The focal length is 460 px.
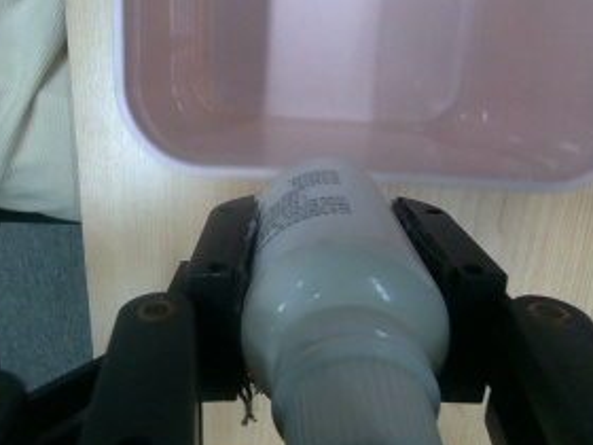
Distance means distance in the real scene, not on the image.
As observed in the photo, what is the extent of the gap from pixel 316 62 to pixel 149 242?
0.143 metres

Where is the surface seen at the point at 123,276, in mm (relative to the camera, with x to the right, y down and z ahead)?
(-107, 33, 282)

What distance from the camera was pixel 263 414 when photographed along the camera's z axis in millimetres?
321

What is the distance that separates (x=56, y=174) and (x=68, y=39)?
10.2cm

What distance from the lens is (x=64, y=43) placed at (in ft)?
0.905

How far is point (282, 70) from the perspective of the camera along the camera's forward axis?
0.816 feet

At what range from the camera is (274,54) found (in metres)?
0.246

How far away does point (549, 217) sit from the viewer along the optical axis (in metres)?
0.285

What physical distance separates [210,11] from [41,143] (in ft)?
0.474

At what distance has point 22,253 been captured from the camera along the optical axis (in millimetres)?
894

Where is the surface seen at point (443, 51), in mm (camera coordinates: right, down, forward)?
(79, -92, 250)

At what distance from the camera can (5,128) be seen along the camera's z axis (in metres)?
0.281

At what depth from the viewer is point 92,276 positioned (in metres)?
0.281

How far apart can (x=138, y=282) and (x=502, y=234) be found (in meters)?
0.227

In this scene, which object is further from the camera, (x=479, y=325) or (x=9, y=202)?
(x=9, y=202)

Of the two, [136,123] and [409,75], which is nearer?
[136,123]

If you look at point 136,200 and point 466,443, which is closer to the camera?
point 136,200
